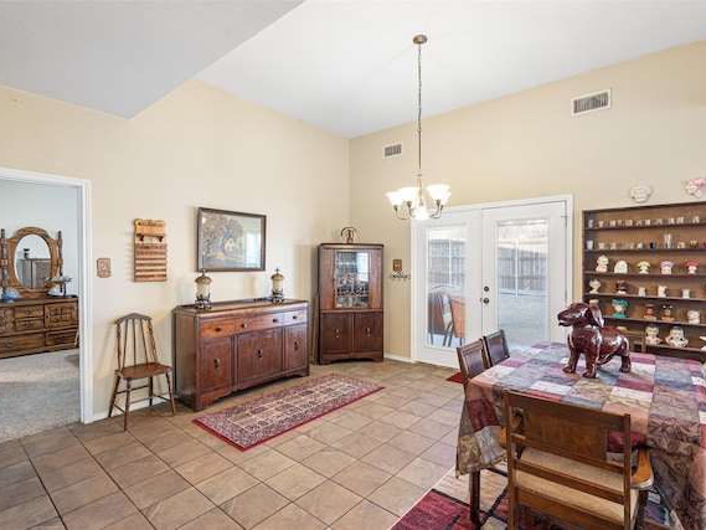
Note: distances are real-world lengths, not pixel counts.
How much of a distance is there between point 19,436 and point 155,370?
1.09 m

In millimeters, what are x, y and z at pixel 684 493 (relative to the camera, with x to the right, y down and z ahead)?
(1330, 916, 1484)

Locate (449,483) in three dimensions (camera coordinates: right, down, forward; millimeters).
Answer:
(630, 1418, 2442)

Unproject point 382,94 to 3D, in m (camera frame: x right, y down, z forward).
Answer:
(0.35, -2.00, 4.45)

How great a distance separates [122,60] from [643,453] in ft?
12.0

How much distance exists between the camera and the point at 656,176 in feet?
11.5

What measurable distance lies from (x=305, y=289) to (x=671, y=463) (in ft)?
14.6

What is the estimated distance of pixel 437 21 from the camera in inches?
120

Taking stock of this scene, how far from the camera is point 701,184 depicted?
128 inches

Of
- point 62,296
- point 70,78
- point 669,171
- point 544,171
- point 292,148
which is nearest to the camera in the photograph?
point 70,78

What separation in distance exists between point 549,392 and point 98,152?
4.01 meters

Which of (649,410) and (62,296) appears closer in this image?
(649,410)

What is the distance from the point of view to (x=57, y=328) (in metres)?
6.18

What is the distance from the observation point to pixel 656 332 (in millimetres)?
3470

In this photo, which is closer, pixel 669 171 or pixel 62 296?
pixel 669 171

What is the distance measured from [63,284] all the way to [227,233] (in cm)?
412

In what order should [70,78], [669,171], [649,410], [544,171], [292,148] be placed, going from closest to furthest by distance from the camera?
[649,410] < [70,78] < [669,171] < [544,171] < [292,148]

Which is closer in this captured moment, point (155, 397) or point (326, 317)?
point (155, 397)

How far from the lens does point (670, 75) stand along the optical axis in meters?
3.44

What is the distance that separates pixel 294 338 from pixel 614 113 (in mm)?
4183

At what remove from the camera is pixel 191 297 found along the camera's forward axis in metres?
4.14

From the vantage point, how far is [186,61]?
2560mm

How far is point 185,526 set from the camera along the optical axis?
2082 mm
